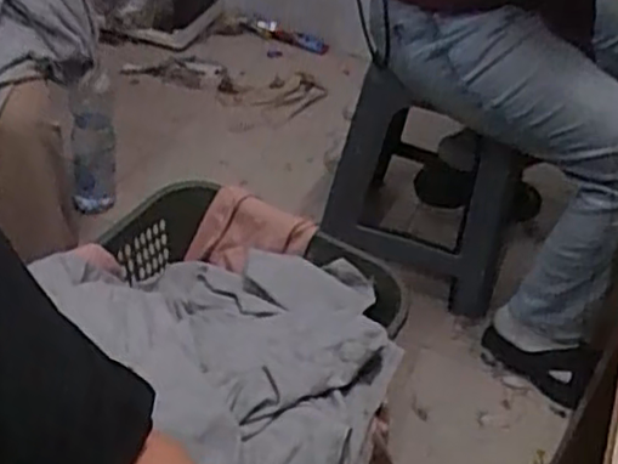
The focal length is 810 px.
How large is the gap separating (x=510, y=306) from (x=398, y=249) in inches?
9.74

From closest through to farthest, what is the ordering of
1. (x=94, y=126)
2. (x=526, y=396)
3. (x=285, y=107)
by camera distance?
(x=526, y=396) < (x=94, y=126) < (x=285, y=107)

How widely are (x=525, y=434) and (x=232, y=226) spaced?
0.601 metres

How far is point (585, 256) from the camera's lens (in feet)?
4.118

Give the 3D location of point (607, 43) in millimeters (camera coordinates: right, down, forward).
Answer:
(514, -325, 1396)

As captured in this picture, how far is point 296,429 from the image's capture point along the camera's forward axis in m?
0.880

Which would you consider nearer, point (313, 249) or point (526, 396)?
point (313, 249)

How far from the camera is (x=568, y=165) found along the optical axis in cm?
122.4

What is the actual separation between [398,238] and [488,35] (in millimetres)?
470

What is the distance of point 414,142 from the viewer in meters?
1.689

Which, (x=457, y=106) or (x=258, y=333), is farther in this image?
(x=457, y=106)

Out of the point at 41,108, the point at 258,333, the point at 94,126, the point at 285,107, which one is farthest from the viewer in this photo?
the point at 285,107

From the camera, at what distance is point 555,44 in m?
1.144

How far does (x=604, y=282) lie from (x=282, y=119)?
0.971 m

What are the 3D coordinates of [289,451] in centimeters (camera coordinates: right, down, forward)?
(-2.1, 23.6, 87.7)

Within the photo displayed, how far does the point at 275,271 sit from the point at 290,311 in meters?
0.120

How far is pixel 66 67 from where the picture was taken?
1237 millimetres

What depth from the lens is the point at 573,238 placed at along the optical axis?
1261 mm

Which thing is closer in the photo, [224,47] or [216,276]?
[216,276]

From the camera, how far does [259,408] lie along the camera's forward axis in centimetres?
90.2

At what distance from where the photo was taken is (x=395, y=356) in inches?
40.73

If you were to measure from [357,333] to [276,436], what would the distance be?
18.9 centimetres

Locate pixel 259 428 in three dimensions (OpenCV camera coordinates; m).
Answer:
(-0.054, 0.215, 0.890)
